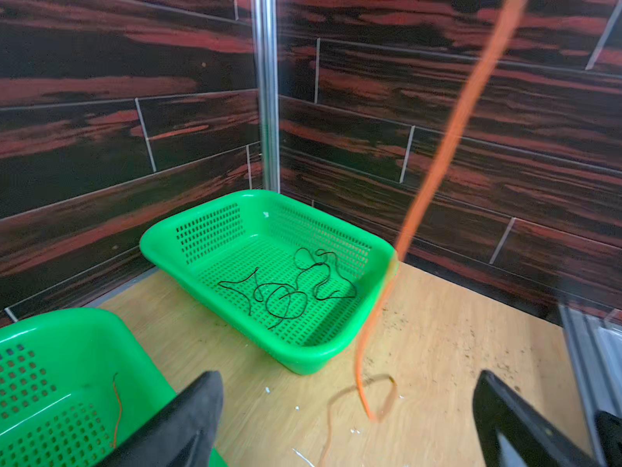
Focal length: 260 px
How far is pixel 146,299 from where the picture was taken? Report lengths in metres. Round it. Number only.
0.46
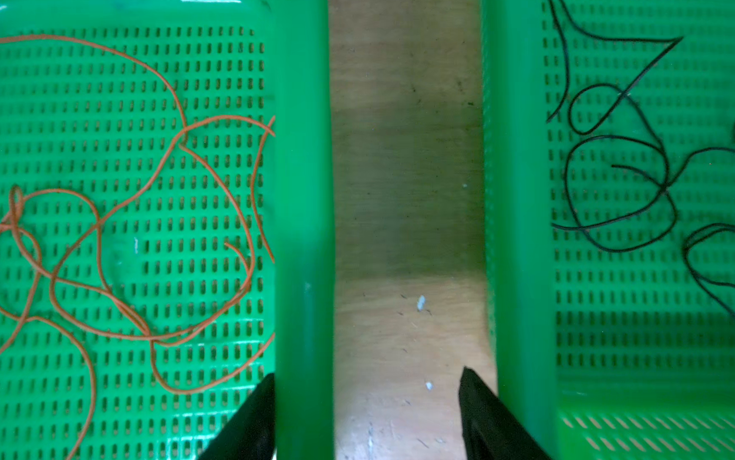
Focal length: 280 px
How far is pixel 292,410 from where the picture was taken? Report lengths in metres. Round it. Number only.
0.07
